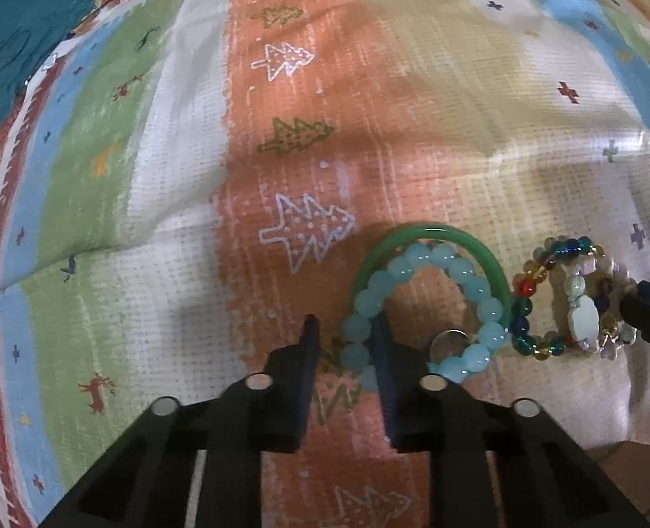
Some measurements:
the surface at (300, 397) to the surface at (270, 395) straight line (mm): 8
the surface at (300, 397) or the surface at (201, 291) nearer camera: surface at (300, 397)
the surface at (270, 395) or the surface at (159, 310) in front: surface at (270, 395)
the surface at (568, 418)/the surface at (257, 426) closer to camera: surface at (257, 426)
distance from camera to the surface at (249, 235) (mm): 139
